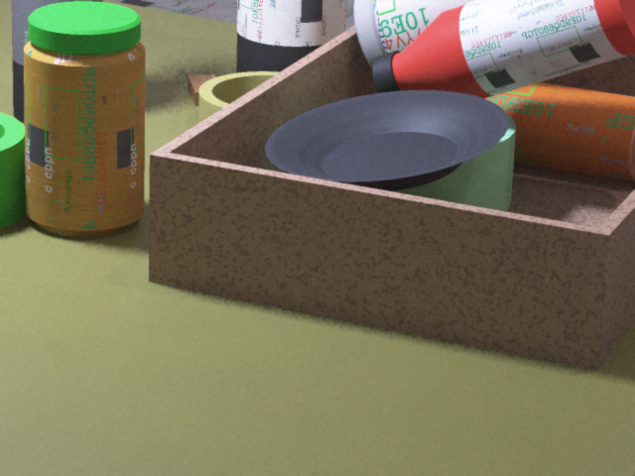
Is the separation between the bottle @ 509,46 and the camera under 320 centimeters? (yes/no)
Yes.
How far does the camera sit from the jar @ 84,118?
~134 centimeters.
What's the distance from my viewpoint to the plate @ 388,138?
~138 centimeters.
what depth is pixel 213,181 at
~127 centimeters.
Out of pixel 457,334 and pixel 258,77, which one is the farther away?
Pixel 258,77.
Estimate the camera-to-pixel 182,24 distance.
~180 centimeters.
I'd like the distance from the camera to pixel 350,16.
~522 centimeters.
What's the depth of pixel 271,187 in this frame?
~126 centimeters.
